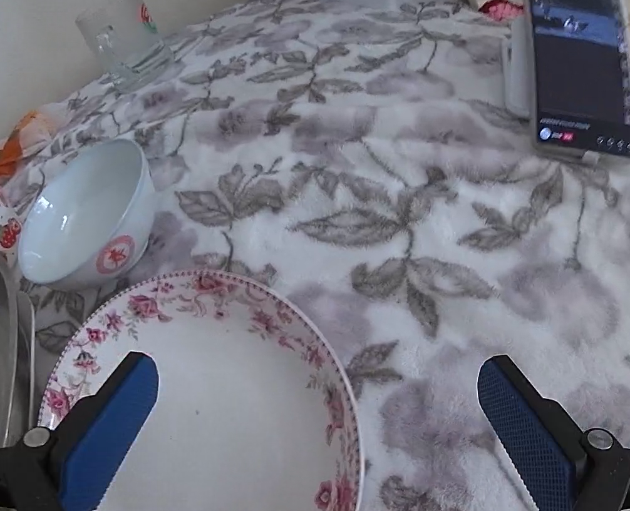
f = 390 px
Q: I'm trying to figure out if the surface at (277, 121) or the surface at (448, 464) is closer to the camera. Which?
A: That's the surface at (448, 464).
Q: Is the surface at (215, 60) nearer the camera than the surface at (348, 398) is? Yes or no?
A: no
Q: What's the z-distance of the surface at (529, 9) from the camera?
A: 7.1 inches.
Q: what depth is the surface at (396, 457) at
A: Approximately 5.8 inches.
